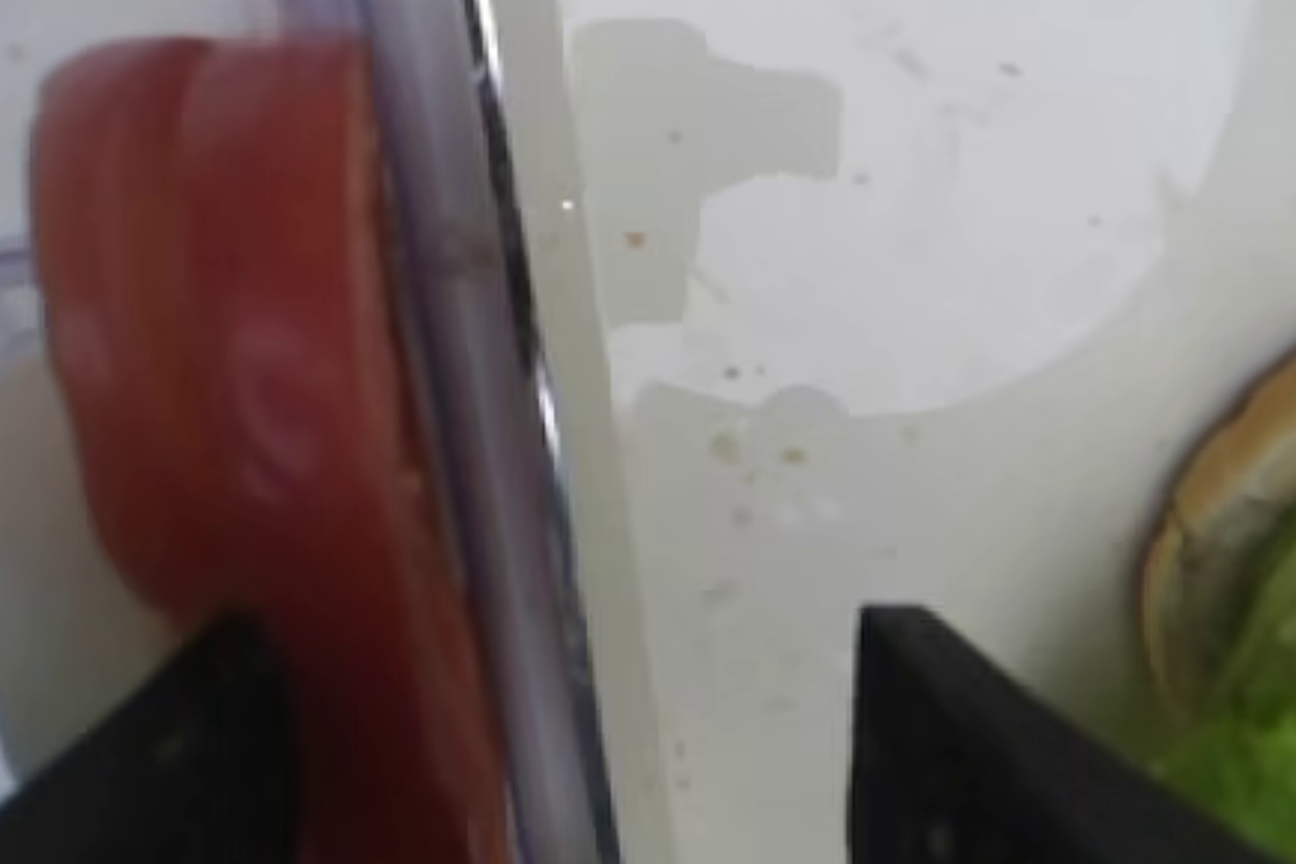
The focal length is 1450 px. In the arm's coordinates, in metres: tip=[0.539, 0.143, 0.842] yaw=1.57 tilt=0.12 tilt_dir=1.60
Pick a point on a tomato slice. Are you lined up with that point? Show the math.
Tomato slice: pixel (210, 180)
Where the gripper would land: (513, 430)
Error right in the image ≈ -0.027 m
Error up in the image ≈ 0.045 m
Image right, in the arm's axes = (cos(yaw), sin(yaw)) = (cos(1.57), sin(1.57)) = (0.001, 1.000)
Image up, in the arm's axes = (-sin(yaw), cos(yaw)) = (-1.000, 0.001)
Move = error right * image right + error up * image up = -0.027 * (0.001, 1.000) + 0.045 * (-1.000, 0.001) = (-0.045, -0.027) m
New position = tip + move = (0.539, 0.143) + (-0.045, -0.027) = (0.494, 0.116) m
Distance to move = sqrt((-0.045)^2 + (-0.027)^2) = 0.052 m
Lined up (within 0.02 m)? 0.052 >= 0.02, so no
